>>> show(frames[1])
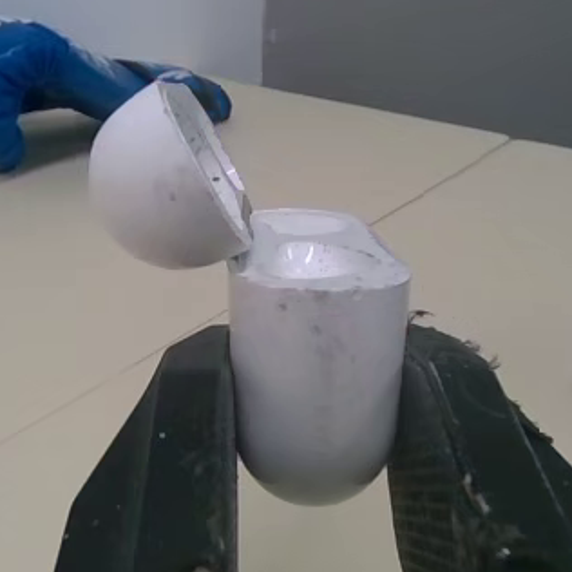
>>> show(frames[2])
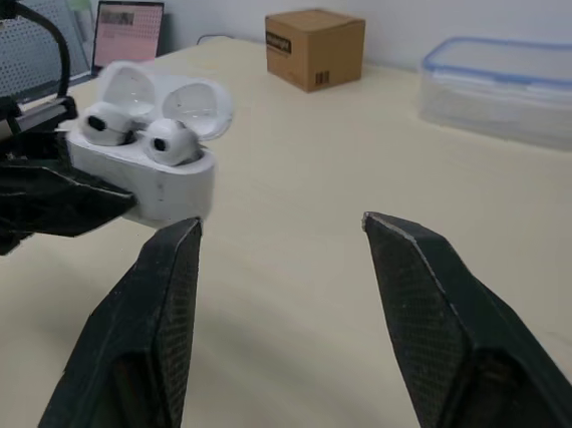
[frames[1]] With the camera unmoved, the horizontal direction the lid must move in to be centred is right.
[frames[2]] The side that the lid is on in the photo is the left.
